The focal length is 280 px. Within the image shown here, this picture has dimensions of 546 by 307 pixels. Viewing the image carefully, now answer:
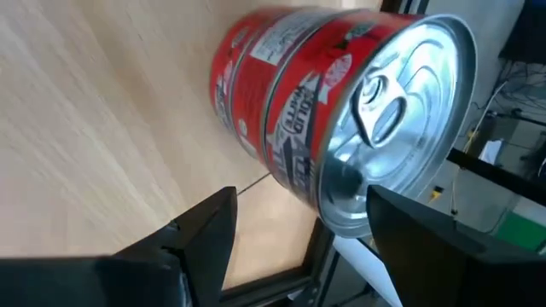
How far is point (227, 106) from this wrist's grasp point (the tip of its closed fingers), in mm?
62

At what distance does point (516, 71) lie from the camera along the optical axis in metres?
2.32

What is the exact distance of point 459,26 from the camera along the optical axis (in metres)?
0.10

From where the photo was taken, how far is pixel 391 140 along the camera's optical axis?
0.11 m

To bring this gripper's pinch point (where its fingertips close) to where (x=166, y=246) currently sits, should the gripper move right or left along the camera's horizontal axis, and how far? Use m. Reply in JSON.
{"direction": "left", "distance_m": 0.034}

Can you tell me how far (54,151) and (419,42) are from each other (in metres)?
0.17

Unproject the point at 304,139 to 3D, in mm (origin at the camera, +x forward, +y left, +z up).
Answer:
(98, -11, 5)

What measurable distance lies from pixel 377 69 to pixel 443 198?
320.2 cm

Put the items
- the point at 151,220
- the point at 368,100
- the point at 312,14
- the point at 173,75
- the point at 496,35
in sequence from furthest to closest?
the point at 496,35 → the point at 151,220 → the point at 173,75 → the point at 312,14 → the point at 368,100

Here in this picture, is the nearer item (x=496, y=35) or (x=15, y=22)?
(x=15, y=22)

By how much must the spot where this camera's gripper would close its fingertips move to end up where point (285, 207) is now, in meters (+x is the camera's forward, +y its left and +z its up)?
(0.195, -0.004, -0.042)

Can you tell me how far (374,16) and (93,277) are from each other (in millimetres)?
112

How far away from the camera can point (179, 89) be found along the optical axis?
15.3 centimetres

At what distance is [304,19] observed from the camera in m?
0.12

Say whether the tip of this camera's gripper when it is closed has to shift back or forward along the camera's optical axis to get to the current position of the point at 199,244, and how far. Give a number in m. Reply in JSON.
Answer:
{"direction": "back", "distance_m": 0.041}

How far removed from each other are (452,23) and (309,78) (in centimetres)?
5.6

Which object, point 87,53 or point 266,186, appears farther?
point 266,186

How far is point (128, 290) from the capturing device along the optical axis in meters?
0.04

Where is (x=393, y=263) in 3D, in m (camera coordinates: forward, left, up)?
(0.086, -0.038, -0.034)

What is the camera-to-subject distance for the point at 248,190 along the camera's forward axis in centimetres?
26.5

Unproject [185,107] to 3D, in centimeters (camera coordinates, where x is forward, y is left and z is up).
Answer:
(15.9, 5.0, 2.6)

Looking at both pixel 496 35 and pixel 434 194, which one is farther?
pixel 434 194

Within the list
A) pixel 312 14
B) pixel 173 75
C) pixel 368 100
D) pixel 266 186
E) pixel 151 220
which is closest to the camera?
pixel 368 100

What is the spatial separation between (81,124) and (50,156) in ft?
0.07

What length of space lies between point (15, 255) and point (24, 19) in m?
0.16

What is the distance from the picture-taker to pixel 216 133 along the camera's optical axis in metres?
0.18

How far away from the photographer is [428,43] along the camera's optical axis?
0.326 ft
